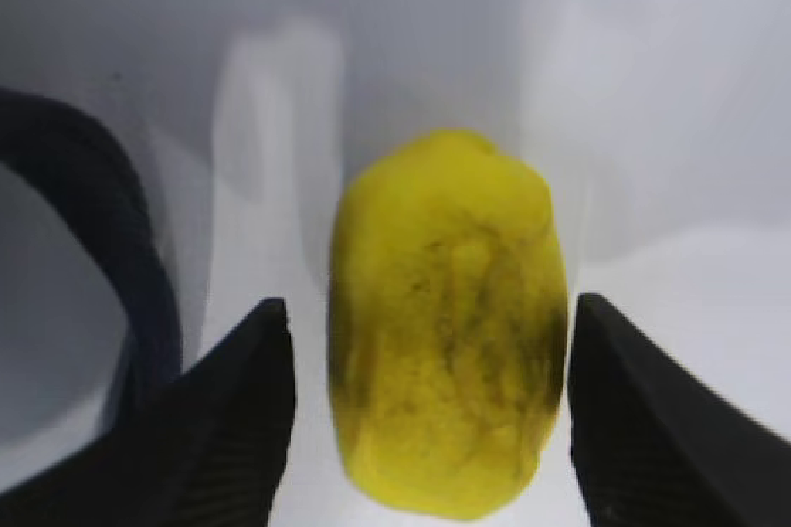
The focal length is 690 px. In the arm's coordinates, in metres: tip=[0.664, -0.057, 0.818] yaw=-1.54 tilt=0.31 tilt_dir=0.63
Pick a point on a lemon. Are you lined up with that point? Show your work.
Lemon: at (448, 323)
Where the gripper would land: (426, 344)
Error right in the picture ≈ 0.005 m
Error up in the picture ≈ 0.009 m
Picture right, in the arm's axes = (cos(yaw), sin(yaw)) = (cos(-1.54), sin(-1.54)) = (0.031, -1.000)
Picture up, in the arm's axes = (-sin(yaw), cos(yaw)) = (1.000, 0.031)
Move = error right × picture right + error up × picture up = 0.005 × (0.031, -1.000) + 0.009 × (1.000, 0.031) = (0.009, -0.005) m
Target = tip + move = (0.664, -0.057) + (0.009, -0.005) = (0.673, -0.062) m
Distance to move = √(0.009² + (-0.005)²) = 0.010 m
Lined up (within 0.02 m)? 0.010 < 0.02, so yes
